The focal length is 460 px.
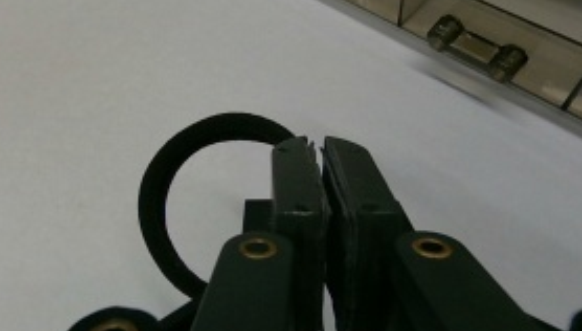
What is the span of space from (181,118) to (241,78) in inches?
1.20

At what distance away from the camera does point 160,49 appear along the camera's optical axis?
0.667 ft

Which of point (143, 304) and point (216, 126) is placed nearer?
point (216, 126)

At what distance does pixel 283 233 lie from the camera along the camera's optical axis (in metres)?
0.08

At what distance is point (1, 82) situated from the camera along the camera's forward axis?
20.2 cm

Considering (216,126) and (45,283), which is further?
(45,283)

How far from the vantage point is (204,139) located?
110 mm

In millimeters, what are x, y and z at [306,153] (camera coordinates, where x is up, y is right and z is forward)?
(3, 3, 97)

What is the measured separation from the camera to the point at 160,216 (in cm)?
10.8

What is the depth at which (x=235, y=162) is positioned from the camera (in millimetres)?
170

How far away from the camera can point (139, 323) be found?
0.196 feet

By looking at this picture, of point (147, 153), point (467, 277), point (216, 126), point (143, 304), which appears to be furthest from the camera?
point (147, 153)

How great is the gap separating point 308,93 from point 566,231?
10.1 cm

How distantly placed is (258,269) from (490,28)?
137 millimetres

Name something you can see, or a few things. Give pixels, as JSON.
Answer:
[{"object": "thin black rubber ring", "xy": [178, 162]}]

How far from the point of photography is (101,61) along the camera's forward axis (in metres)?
0.20

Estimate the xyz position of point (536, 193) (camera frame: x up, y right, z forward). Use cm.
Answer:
(-0.9, 8.1, 15.4)

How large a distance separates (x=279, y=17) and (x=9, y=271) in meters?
0.15
